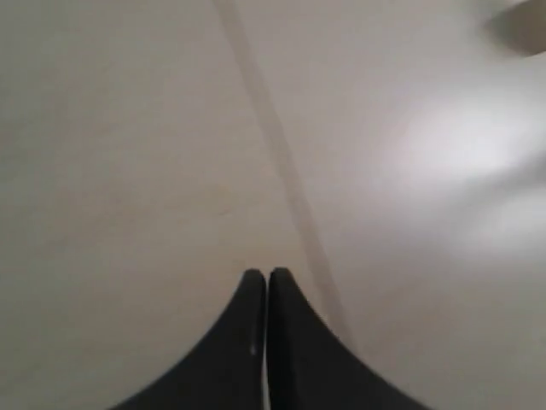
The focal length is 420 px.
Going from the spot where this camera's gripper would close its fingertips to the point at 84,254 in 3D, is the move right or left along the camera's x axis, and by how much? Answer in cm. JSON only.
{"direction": "left", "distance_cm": 11.1}

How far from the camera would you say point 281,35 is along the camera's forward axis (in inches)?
15.21

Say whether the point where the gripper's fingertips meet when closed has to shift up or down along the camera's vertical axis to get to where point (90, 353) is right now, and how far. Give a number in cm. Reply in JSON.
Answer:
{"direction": "down", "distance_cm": 6.4}

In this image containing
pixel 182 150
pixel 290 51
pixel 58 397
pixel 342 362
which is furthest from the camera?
pixel 290 51

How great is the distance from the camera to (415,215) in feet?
1.350

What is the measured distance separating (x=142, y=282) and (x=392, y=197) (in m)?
0.245

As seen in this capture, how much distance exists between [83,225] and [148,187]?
0.157ft

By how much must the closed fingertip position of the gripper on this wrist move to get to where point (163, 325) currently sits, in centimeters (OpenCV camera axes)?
(-6.9, 5.7, 15.0)

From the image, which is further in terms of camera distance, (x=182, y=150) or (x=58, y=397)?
(x=182, y=150)

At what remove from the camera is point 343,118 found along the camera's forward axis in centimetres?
39.5

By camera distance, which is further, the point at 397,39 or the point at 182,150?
the point at 397,39

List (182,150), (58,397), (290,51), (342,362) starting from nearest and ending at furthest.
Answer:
(342,362) < (58,397) < (182,150) < (290,51)

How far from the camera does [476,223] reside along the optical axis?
1.483ft

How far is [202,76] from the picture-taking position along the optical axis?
1.080ft

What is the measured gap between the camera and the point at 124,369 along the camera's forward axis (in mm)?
253

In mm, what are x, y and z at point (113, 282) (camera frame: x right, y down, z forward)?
(-97, 58, 258)

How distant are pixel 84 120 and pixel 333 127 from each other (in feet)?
0.688

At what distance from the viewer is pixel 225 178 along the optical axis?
31.8cm

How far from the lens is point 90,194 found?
26.2 centimetres

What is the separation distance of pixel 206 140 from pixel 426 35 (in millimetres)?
323

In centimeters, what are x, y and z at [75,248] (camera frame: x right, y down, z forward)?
(-11.6, 3.7, 25.1)

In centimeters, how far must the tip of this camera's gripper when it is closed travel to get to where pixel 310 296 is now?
22.3

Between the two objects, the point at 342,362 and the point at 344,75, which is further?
the point at 344,75

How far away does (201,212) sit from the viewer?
30.1 cm

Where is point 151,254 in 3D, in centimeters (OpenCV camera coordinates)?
(-7.8, 4.4, 27.5)

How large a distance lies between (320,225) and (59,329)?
205 millimetres

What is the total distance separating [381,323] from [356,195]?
0.112 metres
